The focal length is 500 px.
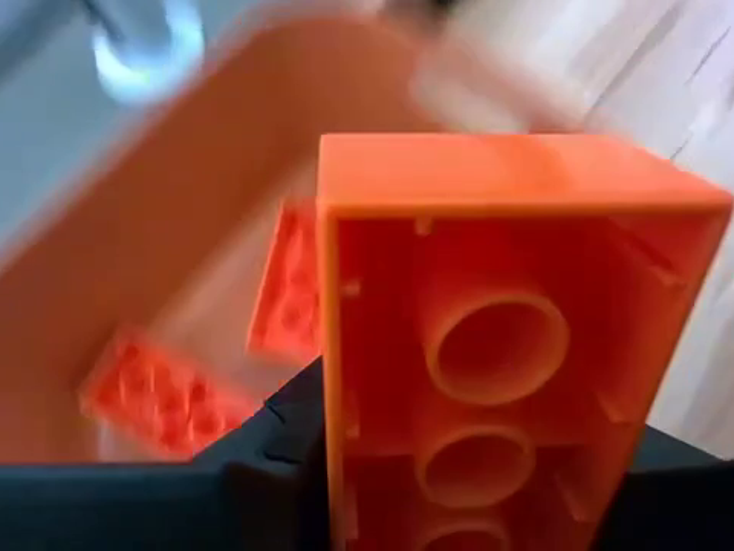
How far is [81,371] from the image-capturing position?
0.661 ft

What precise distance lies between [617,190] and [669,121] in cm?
25.6

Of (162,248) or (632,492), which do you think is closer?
(632,492)

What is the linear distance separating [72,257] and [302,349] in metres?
0.09

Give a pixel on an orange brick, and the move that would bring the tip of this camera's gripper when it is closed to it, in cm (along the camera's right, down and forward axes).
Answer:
(509,320), offset (0.5, -1.5, -5.7)

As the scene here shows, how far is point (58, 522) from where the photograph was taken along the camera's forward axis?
0.04 metres

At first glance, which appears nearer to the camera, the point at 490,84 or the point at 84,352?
the point at 84,352

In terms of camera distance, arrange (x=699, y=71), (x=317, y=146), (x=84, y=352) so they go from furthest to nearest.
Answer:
(x=699, y=71)
(x=317, y=146)
(x=84, y=352)

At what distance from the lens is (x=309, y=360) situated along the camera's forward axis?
7.51 inches

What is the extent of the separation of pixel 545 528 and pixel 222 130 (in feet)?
0.57

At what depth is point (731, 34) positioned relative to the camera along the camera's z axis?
270mm

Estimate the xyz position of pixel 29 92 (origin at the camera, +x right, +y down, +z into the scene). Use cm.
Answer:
(-19.6, -10.6, 28.6)

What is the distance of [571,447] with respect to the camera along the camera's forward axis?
0.205 ft

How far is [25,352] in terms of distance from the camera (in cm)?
17.4

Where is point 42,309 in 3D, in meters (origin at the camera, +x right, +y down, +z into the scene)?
(-0.112, 0.012, 0.169)

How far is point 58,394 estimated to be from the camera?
196 millimetres

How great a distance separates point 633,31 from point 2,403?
0.35 meters

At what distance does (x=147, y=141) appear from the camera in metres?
0.17
